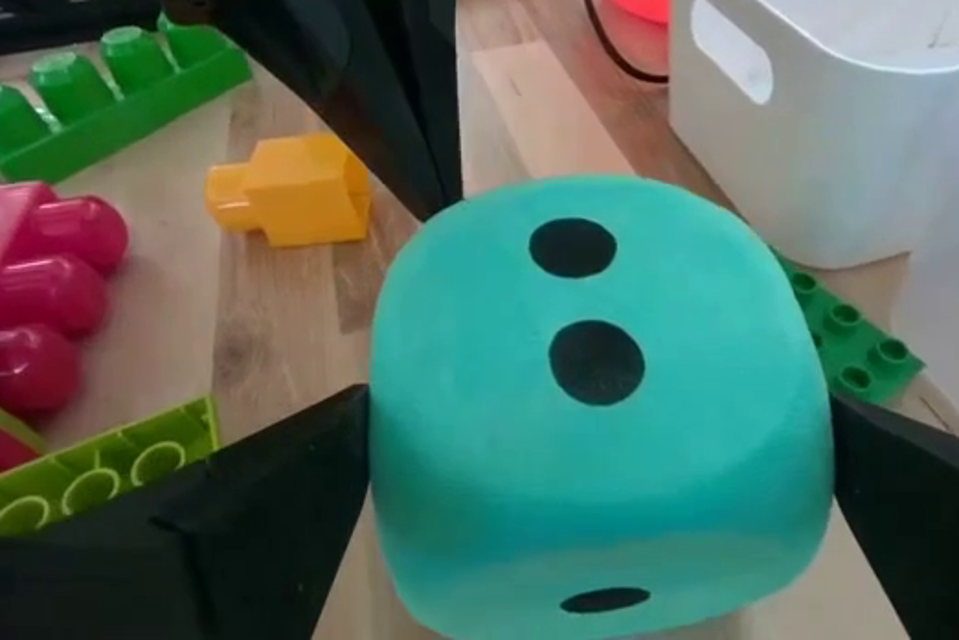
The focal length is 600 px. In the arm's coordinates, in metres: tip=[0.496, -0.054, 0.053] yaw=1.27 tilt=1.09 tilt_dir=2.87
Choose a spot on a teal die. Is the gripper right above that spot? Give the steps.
Teal die: pixel (603, 447)
Where the gripper would land: (602, 412)
Error right in the picture ≈ -0.001 m
Error up in the picture ≈ -0.012 m
Picture right, in the arm's axes = (cos(yaw), sin(yaw)) = (cos(1.27), sin(1.27)) = (0.296, 0.955)
Picture up, in the arm's axes = (-sin(yaw), cos(yaw)) = (-0.955, 0.296)
Move = error right * picture right + error up * picture up = -0.001 * (0.296, 0.955) + (-0.012) * (-0.955, 0.296) = (0.011, -0.005) m
Target = tip + move = (0.496, -0.054) + (0.011, -0.005) = (0.507, -0.059) m
Distance to move = sqrt(0.011^2 + (-0.005)^2) = 0.012 m
Lined up (within 0.02 m)? 0.012 < 0.02, so yes
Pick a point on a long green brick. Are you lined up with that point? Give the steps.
Long green brick: pixel (32, 142)
Where the gripper would land: (602, 412)
Error right in the picture ≈ -0.241 m
Error up in the picture ≈ 0.170 m
Picture right, in the arm's axes = (cos(yaw), sin(yaw)) = (cos(1.27), sin(1.27)) = (0.296, 0.955)
Picture up, in the arm's axes = (-sin(yaw), cos(yaw)) = (-0.955, 0.296)
Move = error right * picture right + error up * picture up = -0.241 * (0.296, 0.955) + 0.170 * (-0.955, 0.296) = (-0.234, -0.180) m
Target = tip + move = (0.496, -0.054) + (-0.234, -0.180) = (0.262, -0.234) m
Distance to move = sqrt((-0.234)^2 + (-0.180)^2) = 0.295 m
Lined up (within 0.02 m)? 0.295 >= 0.02, so no
